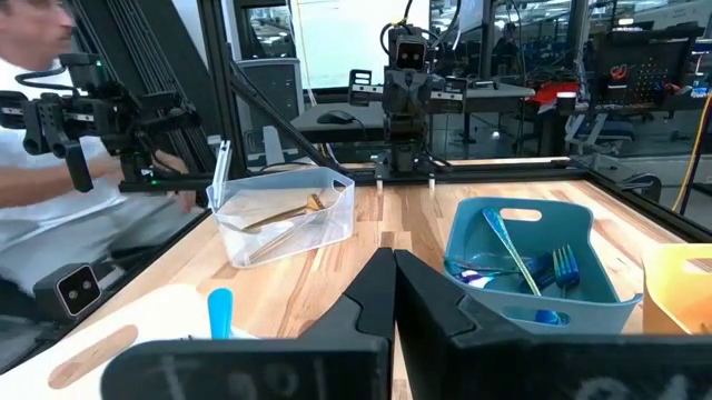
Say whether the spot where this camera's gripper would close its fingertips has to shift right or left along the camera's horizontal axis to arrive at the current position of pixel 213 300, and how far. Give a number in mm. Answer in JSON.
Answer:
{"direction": "left", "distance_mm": 134}

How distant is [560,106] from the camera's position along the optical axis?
2.189 m

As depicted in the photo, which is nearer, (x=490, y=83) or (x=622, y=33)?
(x=490, y=83)

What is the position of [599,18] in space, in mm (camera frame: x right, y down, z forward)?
(2071, -1591, 3136)

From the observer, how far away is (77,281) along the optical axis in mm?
377

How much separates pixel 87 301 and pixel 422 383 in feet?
1.474

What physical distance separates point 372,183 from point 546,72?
2.233 metres

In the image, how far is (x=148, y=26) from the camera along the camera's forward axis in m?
2.659

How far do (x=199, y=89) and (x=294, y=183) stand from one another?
2.831 metres

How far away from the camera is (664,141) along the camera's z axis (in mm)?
3150

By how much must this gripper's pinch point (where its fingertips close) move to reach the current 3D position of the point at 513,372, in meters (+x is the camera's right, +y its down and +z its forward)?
(0.006, 0.000, -0.071)

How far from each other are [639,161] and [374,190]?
3428 millimetres

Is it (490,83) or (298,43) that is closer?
(490,83)

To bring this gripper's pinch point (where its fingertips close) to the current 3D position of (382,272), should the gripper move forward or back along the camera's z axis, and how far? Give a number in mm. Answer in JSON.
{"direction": "back", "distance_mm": 23}

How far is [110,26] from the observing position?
8.018ft

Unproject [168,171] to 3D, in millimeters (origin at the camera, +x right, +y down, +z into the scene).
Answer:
(-456, -65, 842)

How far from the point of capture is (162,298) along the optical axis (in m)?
0.290

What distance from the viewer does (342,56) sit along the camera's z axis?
2932 mm

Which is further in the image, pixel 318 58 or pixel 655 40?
pixel 318 58

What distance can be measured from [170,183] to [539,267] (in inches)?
29.68

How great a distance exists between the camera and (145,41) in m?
2.630

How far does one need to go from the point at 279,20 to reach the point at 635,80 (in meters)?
2.918

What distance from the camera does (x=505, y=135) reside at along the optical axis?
3726mm

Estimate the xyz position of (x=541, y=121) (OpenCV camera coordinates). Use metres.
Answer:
(1.271, -0.555, 2.564)

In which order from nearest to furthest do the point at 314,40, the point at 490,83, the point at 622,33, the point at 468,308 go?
the point at 468,308 < the point at 490,83 < the point at 622,33 < the point at 314,40

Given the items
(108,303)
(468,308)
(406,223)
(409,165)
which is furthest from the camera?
(409,165)

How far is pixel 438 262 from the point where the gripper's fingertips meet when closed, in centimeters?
36.7
